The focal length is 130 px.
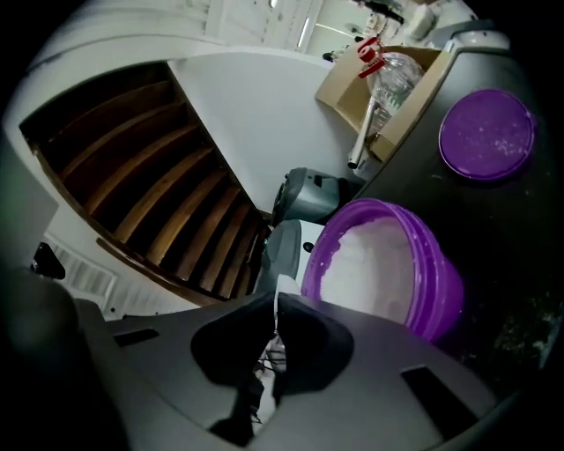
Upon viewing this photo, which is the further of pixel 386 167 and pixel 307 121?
pixel 307 121

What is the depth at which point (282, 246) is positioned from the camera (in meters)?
0.505

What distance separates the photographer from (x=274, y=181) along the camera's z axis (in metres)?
1.455

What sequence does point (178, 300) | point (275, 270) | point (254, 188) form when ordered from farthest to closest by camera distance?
1. point (178, 300)
2. point (254, 188)
3. point (275, 270)

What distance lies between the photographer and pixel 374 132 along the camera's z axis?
373 millimetres

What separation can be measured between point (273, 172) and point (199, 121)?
91.7 cm

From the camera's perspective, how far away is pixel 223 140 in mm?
1142

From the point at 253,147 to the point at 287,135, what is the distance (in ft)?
1.176

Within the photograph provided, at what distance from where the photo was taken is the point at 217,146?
1185 mm

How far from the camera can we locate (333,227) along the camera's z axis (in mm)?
172

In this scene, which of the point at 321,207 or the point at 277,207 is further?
the point at 277,207

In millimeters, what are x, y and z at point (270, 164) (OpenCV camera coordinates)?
(-89, -665, 1300)

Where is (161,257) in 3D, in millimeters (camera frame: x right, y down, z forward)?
(-819, 207, 743)

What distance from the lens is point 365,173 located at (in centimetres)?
71.4

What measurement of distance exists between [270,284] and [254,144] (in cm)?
125.5

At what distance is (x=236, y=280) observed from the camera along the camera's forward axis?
144.7 cm

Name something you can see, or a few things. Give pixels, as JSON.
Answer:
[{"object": "thin white strip", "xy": [279, 287]}, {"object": "powder", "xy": [370, 264]}]

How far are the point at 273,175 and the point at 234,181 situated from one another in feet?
1.544
